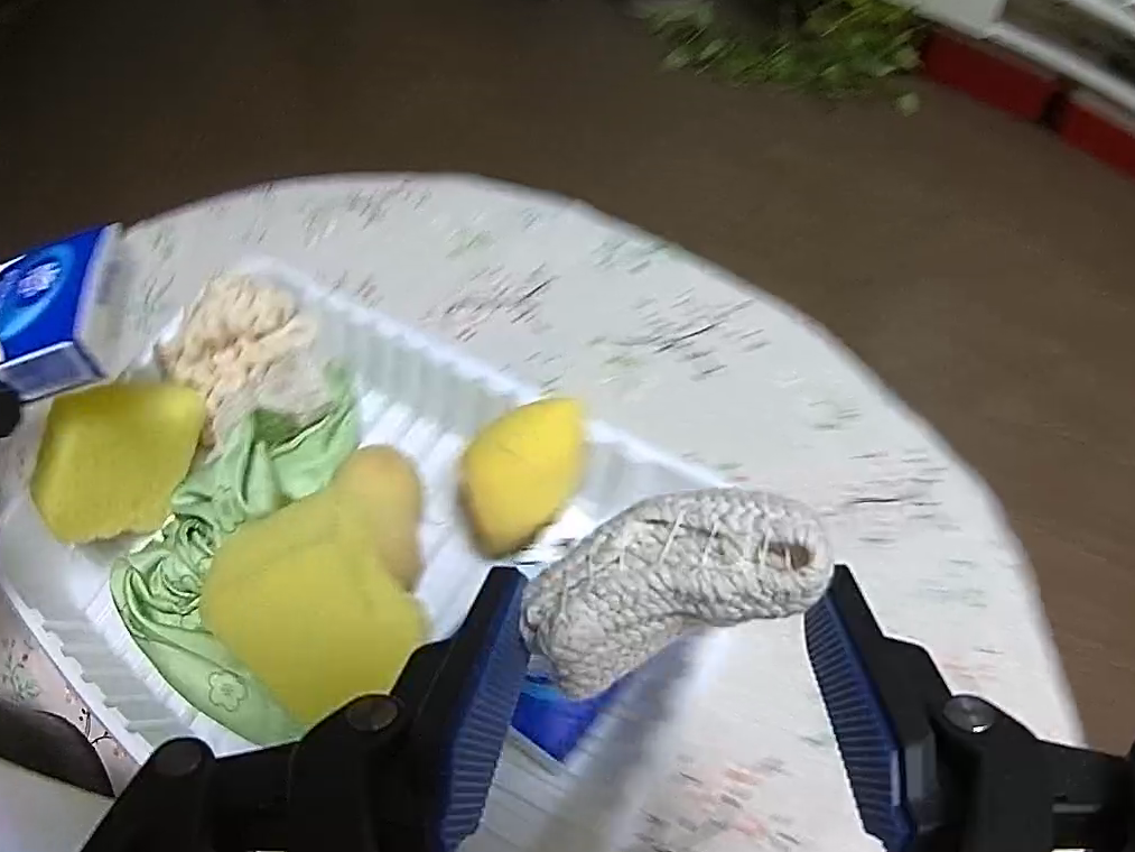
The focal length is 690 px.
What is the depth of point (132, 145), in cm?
117.2
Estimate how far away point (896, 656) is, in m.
0.09
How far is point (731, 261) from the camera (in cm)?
103.9
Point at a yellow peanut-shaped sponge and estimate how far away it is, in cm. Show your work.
Position in the image: (524, 463)
Edge pixels: (466, 515), (584, 423)
Span in pixels = √((584 - 466)² + (515 - 423)²) = 150 px
Actual span ≈ 5.0 cm
Distance = focal length × actual span / span in pixels = 690 × 5.0 / 150 = 23.0 cm
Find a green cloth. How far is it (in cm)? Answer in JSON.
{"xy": [269, 463], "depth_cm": 19.0}
